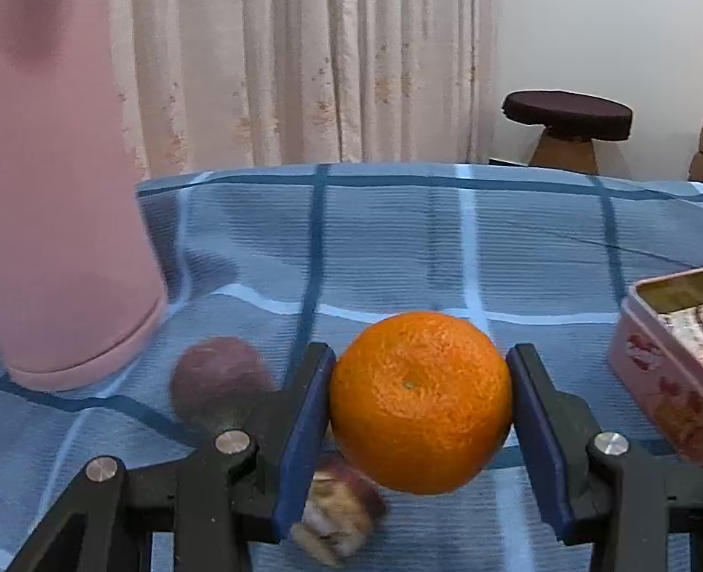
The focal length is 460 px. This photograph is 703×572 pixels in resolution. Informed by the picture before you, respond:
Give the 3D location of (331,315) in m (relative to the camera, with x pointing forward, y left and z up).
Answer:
(0.285, 0.013, -0.019)

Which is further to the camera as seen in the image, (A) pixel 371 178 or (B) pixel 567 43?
(B) pixel 567 43

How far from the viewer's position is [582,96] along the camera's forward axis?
197.1cm

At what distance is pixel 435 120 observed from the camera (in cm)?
200.8

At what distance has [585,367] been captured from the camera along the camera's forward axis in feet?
0.754

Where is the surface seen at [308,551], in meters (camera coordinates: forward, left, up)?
(0.158, 0.020, -0.104)

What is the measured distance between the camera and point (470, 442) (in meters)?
0.096

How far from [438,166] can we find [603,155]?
2325 mm

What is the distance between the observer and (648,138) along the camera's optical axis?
79.22 inches

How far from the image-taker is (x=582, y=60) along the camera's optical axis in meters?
2.027

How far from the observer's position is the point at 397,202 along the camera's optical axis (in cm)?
31.4

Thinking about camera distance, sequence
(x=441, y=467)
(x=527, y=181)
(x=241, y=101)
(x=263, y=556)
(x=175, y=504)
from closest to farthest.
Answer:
1. (x=175, y=504)
2. (x=441, y=467)
3. (x=263, y=556)
4. (x=527, y=181)
5. (x=241, y=101)

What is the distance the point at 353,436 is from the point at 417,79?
1.948 m

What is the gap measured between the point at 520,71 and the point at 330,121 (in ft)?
5.036

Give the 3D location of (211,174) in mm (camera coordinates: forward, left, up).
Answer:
(361, 119, 89)

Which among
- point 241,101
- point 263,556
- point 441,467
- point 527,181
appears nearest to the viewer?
point 441,467

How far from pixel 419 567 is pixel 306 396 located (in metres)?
0.103

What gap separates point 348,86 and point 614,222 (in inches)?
51.04

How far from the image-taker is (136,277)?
0.265 metres

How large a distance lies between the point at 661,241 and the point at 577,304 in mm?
91

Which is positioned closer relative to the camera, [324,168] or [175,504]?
[175,504]

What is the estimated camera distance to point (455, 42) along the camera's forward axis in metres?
1.895

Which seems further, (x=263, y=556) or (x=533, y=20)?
(x=533, y=20)
